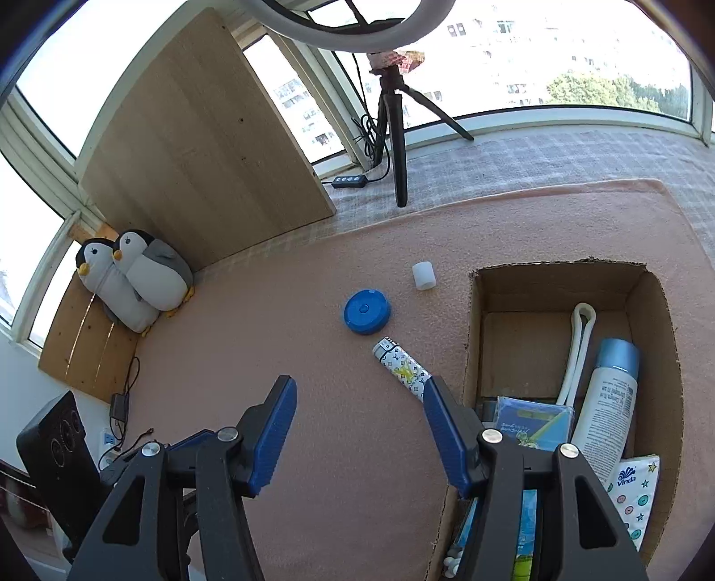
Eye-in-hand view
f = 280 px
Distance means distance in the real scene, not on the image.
What distance is there between the spot at (477, 343) and the spot at (350, 316)? Round it.
14 centimetres
How far from the spot at (280, 136) is the spot at (264, 498)? Round it.
46 centimetres
I want to know how far the spot at (477, 343) is from the camera. Round it.
21 centimetres
I'd like to know which is nearer the camera: the spot at (136, 309) or the spot at (304, 323).
The spot at (304, 323)
